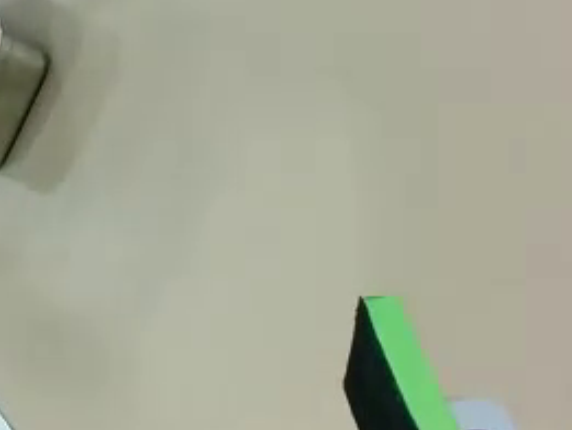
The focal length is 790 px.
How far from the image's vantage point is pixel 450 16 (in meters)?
0.393

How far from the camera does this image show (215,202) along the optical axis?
46.0 centimetres

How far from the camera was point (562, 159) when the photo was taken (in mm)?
345

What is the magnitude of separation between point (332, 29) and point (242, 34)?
0.221 feet

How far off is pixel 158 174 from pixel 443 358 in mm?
222

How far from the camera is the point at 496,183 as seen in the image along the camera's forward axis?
0.361 meters

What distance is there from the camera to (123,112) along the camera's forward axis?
1.721 ft

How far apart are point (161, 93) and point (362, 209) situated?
177 mm

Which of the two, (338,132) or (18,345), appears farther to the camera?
(18,345)

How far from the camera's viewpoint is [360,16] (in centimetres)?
42.7

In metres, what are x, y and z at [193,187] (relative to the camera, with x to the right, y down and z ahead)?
(-0.054, -0.016, 0.471)

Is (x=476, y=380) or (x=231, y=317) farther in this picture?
(x=231, y=317)

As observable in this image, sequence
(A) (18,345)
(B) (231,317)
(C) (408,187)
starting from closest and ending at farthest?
(C) (408,187) → (B) (231,317) → (A) (18,345)

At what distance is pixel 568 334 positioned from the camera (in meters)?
0.327

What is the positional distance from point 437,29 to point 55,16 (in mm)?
338

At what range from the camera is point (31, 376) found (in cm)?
51.7

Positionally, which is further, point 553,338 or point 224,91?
point 224,91

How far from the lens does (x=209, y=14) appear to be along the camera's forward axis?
49.9 centimetres

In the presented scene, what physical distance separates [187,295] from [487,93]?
202 millimetres

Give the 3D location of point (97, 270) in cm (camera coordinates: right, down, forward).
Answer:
(-12.0, 3.7, 50.4)

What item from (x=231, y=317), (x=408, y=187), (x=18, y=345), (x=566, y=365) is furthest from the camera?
(x=18, y=345)

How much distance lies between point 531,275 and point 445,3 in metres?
0.147

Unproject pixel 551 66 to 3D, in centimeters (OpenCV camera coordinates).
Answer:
(12.6, -6.5, 35.6)
